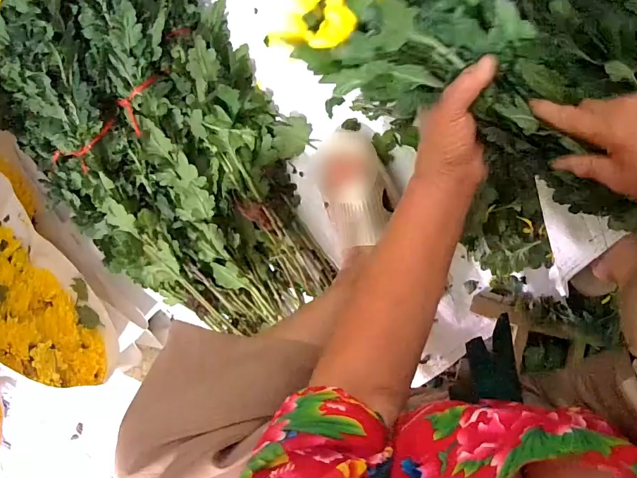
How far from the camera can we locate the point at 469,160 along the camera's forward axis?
34.8 centimetres

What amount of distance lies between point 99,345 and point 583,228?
2.690 feet

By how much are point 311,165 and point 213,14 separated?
0.293m

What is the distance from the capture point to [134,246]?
696 millimetres

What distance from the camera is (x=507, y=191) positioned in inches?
21.39

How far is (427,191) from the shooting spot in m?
0.358

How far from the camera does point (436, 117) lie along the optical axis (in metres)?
0.346

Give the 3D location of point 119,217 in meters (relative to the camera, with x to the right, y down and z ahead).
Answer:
(-0.318, -0.026, 0.638)

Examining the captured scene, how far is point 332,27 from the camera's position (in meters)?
0.314

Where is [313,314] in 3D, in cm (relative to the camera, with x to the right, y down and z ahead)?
(-0.8, 8.9, 51.8)

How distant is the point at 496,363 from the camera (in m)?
0.633

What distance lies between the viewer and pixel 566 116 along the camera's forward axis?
30.2cm

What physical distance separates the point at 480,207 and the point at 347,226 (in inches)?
7.32

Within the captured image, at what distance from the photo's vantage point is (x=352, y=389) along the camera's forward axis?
37.1 cm

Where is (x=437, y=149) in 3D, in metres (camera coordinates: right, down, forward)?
(0.098, -0.075, 0.349)
